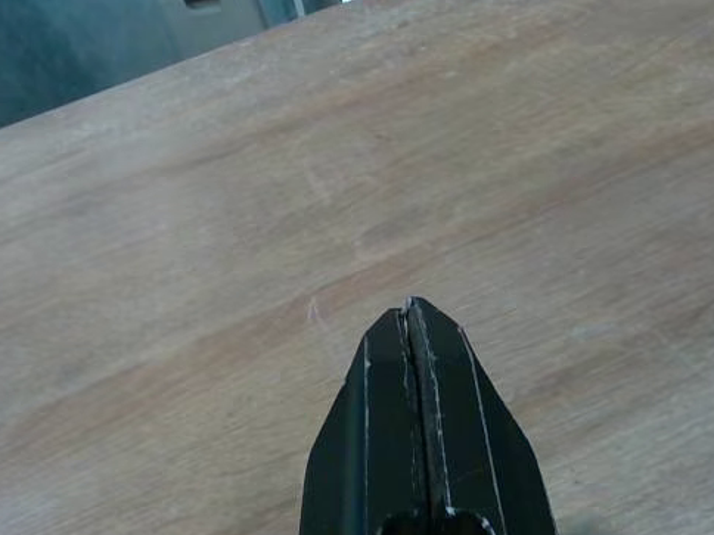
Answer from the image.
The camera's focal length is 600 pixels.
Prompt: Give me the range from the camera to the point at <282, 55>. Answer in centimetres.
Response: 47.5

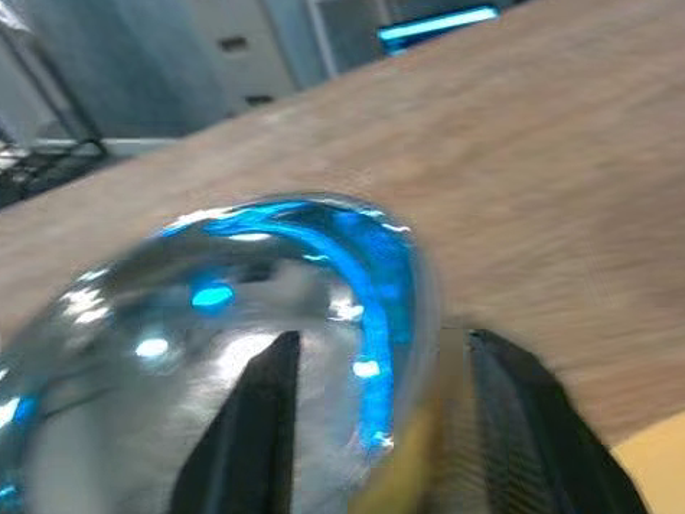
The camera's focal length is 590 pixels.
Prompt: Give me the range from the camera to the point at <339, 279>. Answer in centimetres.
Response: 18.5

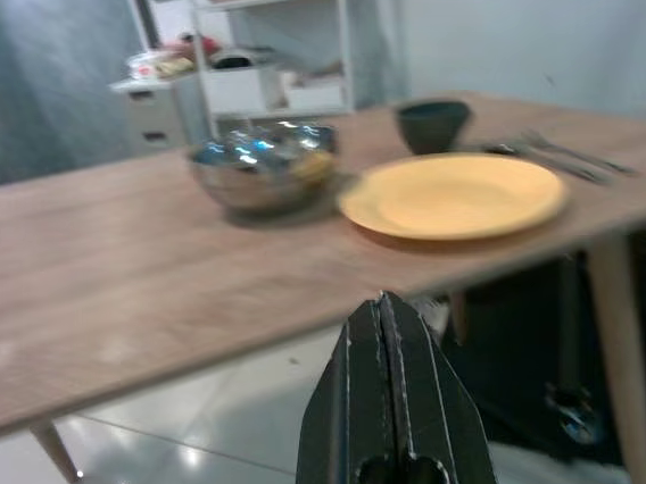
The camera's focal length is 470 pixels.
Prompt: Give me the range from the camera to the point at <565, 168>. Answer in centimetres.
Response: 47.0

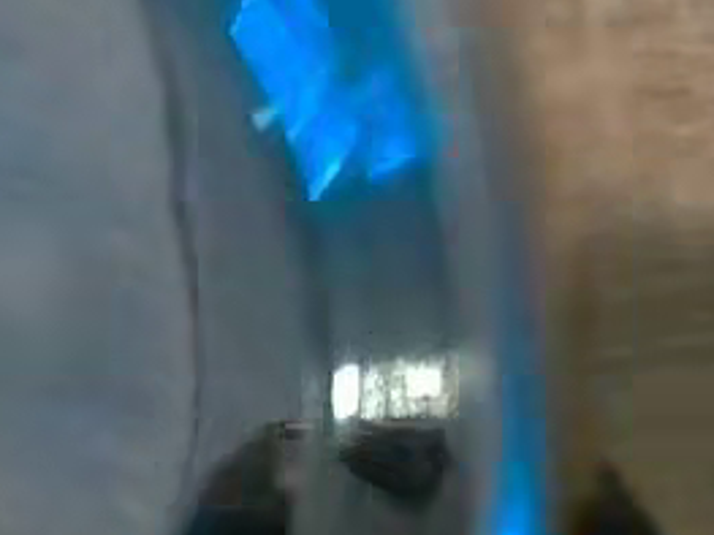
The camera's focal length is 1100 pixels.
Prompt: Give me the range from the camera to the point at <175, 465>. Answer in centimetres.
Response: 10.7

